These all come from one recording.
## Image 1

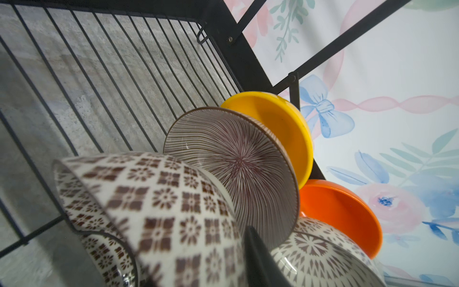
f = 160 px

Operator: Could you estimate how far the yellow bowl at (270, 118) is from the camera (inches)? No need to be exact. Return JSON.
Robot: {"answer_in": 6}
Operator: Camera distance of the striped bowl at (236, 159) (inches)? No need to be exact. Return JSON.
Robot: {"answer_in": 6}
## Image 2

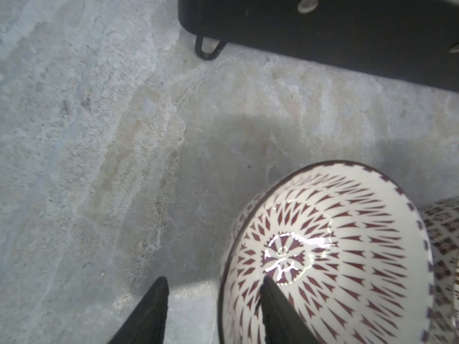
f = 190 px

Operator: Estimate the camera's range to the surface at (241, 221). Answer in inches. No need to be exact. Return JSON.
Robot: {"answer_in": 3}
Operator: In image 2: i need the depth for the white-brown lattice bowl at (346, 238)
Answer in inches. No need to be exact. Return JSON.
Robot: {"answer_in": 5}
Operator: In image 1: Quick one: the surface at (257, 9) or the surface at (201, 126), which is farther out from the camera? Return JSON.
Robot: {"answer": "surface at (257, 9)"}
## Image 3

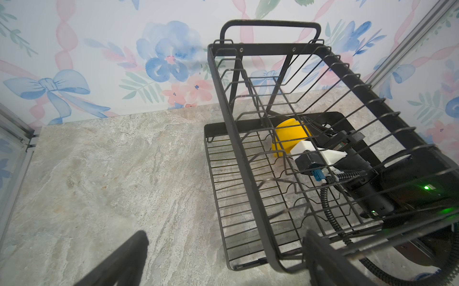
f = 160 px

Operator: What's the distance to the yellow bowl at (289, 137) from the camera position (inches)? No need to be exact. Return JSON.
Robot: {"answer_in": 14}
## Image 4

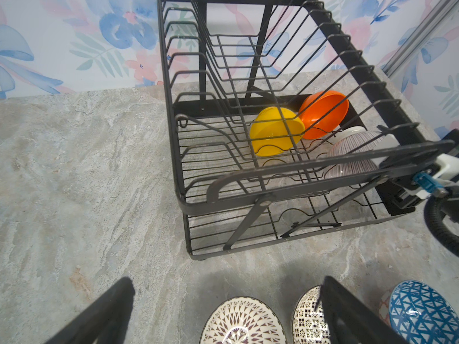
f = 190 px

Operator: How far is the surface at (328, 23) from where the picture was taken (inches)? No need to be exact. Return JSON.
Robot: {"answer_in": 10}
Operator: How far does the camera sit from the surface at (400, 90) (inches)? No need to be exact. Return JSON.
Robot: {"answer_in": 27}
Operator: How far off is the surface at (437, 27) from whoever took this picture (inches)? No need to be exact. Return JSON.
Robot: {"answer_in": 23}
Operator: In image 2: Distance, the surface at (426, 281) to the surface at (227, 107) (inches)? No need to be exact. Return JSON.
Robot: {"answer_in": 6}
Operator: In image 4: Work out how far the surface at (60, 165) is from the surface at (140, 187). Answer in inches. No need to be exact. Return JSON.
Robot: {"answer_in": 6}
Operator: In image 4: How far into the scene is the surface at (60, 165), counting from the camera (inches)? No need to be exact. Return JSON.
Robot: {"answer_in": 14}
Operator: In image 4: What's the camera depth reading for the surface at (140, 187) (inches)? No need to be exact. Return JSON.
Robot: {"answer_in": 15}
